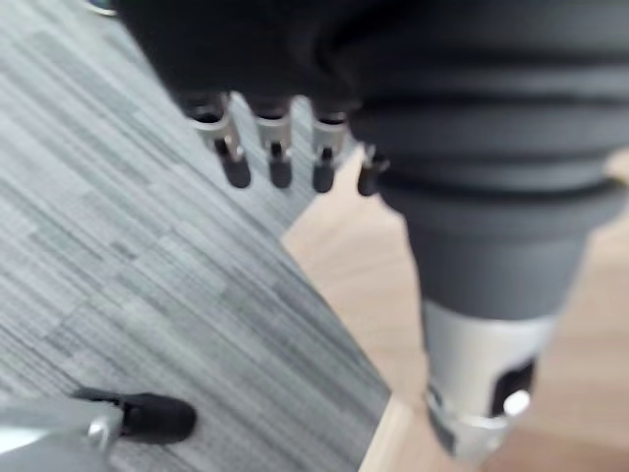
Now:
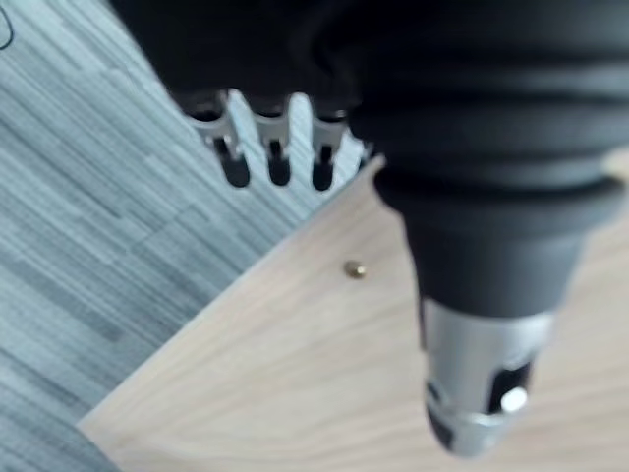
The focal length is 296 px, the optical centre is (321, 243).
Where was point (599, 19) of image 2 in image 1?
on the gripper
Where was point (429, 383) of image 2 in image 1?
on the gripper
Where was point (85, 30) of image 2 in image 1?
out of view
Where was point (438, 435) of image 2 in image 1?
on the gripper
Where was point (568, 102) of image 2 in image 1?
on the gripper
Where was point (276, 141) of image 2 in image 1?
on the gripper
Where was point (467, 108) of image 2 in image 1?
on the gripper
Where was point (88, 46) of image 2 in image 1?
out of view
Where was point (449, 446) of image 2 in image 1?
on the gripper
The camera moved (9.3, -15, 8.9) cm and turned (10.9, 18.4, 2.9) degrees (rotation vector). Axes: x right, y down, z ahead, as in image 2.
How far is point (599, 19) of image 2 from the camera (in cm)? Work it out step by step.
In image 1: it moves with the camera, so can't triangulate
Estimated depth ~ 3.1 cm
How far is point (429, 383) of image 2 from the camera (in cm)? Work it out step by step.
In image 1: it moves with the camera, so can't triangulate
Estimated depth ~ 6.1 cm
